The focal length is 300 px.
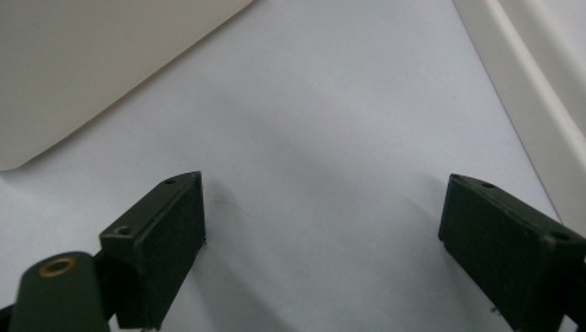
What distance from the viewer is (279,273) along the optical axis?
0.359ft

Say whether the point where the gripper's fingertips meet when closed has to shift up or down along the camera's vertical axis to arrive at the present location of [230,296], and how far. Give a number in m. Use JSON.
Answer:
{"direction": "down", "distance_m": 0.040}

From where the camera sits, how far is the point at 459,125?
132mm

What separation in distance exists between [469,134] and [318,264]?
0.086 metres

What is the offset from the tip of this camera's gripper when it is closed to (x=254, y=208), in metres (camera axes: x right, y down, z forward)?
(-0.024, 0.010, 0.007)

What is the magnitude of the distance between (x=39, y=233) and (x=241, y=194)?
80 millimetres

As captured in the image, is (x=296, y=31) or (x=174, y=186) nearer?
(x=174, y=186)

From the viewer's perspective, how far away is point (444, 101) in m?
0.138

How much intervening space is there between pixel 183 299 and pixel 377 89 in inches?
4.76

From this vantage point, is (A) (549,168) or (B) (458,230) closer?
(B) (458,230)

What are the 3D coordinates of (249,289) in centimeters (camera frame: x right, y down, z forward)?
(-1.5, 4.5, 10.8)

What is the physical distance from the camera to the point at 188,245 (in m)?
0.088

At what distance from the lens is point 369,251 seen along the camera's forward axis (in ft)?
0.366

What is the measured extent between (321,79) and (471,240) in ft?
0.317

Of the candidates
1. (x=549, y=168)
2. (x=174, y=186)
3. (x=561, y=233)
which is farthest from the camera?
(x=549, y=168)

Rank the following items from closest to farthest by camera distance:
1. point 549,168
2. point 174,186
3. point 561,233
point 561,233 → point 174,186 → point 549,168

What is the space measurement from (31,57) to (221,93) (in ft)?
0.228

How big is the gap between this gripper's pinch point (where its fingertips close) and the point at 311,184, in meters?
0.011

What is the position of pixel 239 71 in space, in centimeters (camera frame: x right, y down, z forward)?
(-2.6, -4.7, 14.9)

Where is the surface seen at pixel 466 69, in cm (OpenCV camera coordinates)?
(8.5, -4.7, 14.6)

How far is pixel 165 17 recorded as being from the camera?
0.423 feet

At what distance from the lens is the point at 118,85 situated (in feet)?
0.435

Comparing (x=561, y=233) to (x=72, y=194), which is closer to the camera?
(x=561, y=233)

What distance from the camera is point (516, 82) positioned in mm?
126

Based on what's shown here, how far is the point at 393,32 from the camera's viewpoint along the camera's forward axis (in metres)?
0.158

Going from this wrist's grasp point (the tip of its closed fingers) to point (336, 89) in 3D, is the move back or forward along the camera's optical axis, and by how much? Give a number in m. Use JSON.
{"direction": "forward", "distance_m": 0.030}
